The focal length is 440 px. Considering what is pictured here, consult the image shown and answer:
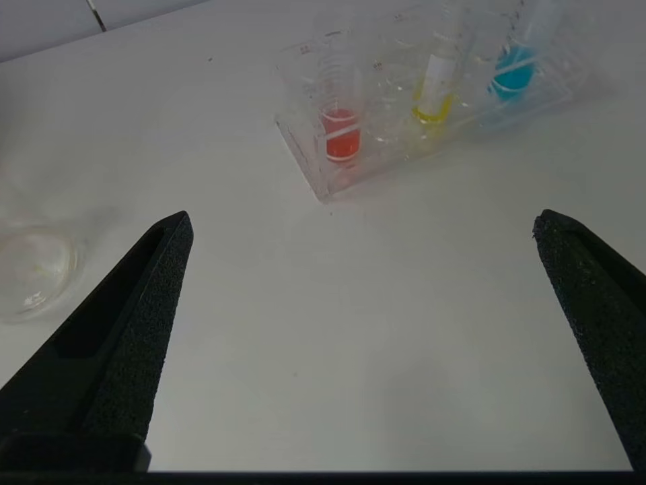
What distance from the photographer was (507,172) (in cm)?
33.5

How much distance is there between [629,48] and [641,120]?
0.086m

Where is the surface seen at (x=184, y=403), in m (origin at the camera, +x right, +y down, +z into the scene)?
(-0.084, 0.098, 0.265)

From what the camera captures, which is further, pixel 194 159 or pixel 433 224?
pixel 194 159

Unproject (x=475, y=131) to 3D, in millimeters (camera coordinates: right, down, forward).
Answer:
(125, -91, 352)

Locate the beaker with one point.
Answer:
[24, 270]

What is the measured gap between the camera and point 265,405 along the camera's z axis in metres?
0.264

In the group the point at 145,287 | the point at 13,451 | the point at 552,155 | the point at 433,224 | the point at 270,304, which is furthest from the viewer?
the point at 552,155

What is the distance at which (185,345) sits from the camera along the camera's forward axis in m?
0.280

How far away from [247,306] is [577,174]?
0.888 ft

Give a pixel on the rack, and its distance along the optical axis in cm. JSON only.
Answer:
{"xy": [550, 88], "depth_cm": 36.8}

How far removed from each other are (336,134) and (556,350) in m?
0.202

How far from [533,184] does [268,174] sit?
205 millimetres

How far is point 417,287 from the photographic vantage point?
29.6 cm

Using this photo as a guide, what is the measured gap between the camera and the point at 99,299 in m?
0.086

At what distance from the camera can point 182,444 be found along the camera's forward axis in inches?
10.07

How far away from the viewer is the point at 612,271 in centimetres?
9.2

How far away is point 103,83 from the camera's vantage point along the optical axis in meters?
0.379

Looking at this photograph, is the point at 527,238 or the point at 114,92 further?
the point at 114,92
